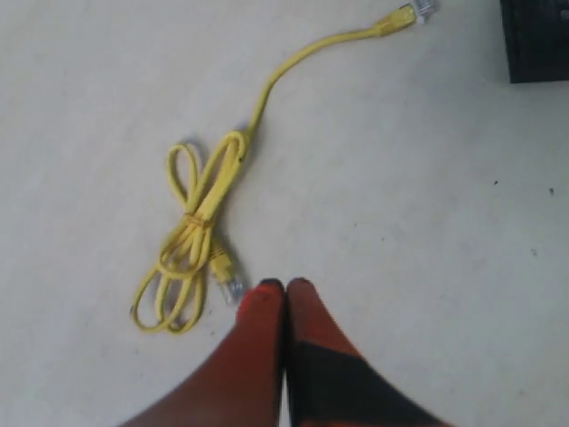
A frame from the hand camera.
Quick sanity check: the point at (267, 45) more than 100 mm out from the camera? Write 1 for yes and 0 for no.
1
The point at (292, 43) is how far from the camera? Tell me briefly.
300 mm from the camera.
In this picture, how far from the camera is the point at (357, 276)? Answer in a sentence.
The point at (357, 276) sits about 273 mm away.
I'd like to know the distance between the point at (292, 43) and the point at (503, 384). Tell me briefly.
Straight line: 246 mm.
